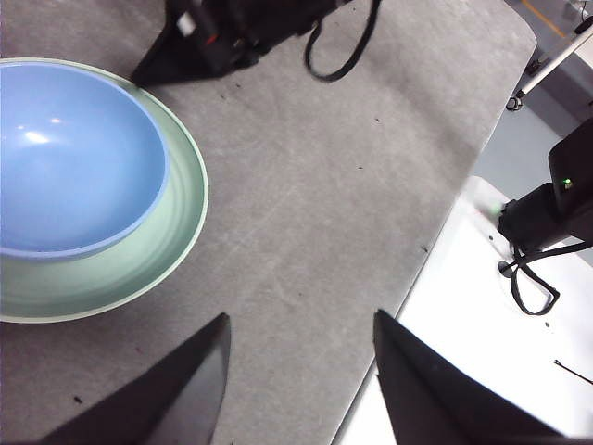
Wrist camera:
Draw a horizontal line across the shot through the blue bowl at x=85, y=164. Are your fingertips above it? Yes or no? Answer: No
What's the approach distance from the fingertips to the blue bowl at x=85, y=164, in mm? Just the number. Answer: 190
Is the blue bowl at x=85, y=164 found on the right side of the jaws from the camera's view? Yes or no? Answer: No
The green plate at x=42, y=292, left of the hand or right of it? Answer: left
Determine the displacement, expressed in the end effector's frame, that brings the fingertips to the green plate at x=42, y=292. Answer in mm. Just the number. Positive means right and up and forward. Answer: -160, -59, 122
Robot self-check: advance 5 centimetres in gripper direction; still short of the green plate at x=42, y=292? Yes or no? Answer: Yes
